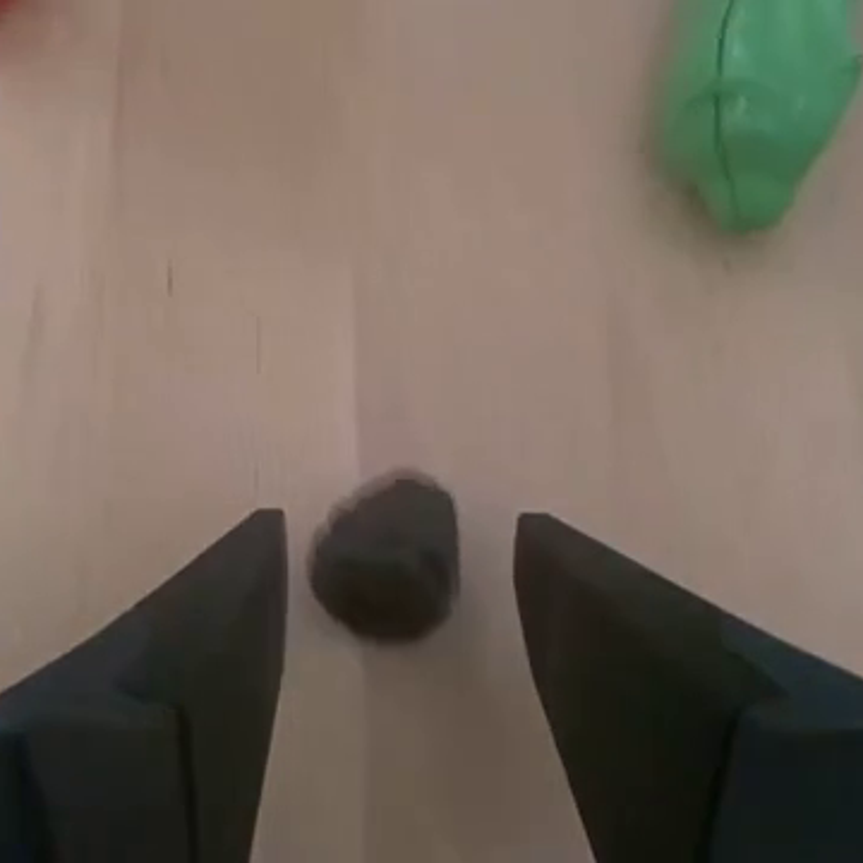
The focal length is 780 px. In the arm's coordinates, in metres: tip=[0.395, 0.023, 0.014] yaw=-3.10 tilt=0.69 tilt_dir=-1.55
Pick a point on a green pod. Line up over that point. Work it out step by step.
Green pod: at (765, 61)
Spot straight below the gripper: (405, 566)
Offset right in the image ≈ 0.064 m
Offset up in the image ≈ 0.085 m
Image right, in the arm's axes = (cos(yaw), sin(yaw)) = (cos(-3.10), sin(-3.10)) = (-0.999, -0.042)
Image up, in the arm's axes = (-sin(yaw), cos(yaw)) = (0.042, -0.999)
Move = offset right * image right + offset up * image up = 0.064 * (-0.999, -0.042) + 0.085 * (0.042, -0.999) = (-0.060, -0.088) m
Target = tip + move = (0.395, 0.023) + (-0.060, -0.088) = (0.335, -0.065) m
Distance to move = sqrt((-0.060)^2 + (-0.088)^2) = 0.107 m
Lined up before the move (within 0.02 m)? 0.107 >= 0.02, so no
